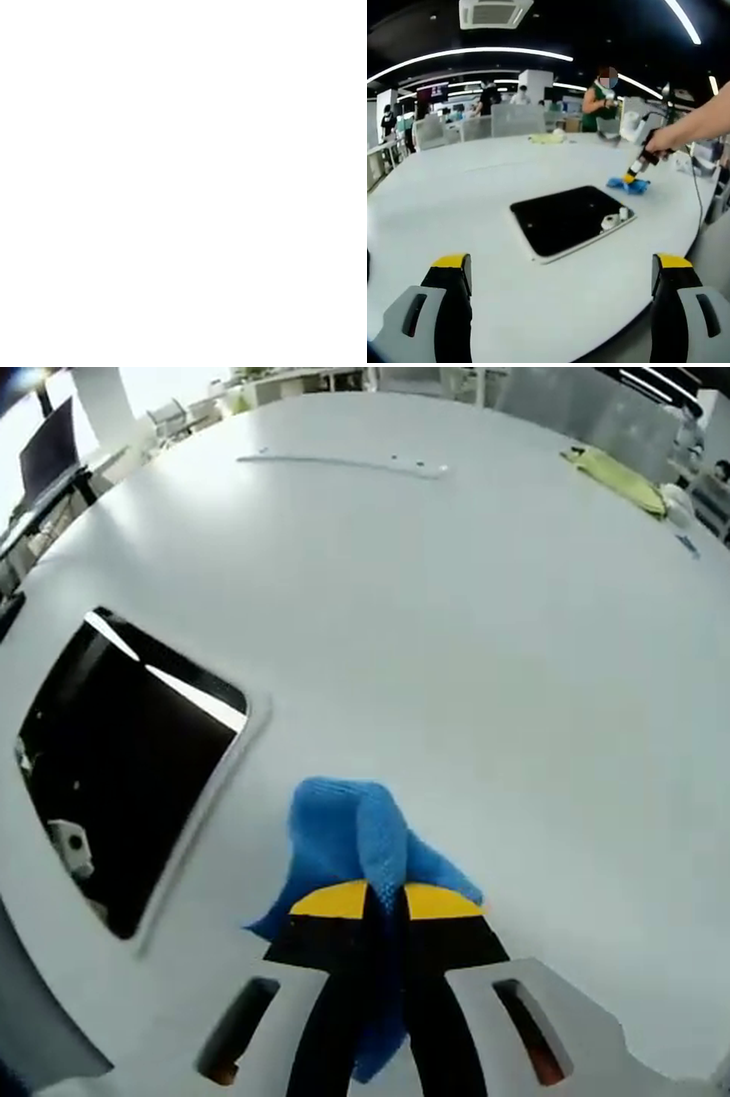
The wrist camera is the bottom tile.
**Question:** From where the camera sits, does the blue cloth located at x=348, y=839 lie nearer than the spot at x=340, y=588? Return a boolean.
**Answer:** True

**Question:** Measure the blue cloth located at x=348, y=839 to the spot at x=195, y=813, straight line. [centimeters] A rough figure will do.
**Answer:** 8cm.

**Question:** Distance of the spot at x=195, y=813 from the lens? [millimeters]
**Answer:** 132mm.

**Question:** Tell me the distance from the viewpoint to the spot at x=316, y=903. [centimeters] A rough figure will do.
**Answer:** 9cm.

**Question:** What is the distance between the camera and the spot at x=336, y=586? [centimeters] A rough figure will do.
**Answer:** 18cm.

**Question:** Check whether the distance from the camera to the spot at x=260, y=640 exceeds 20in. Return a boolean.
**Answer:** False

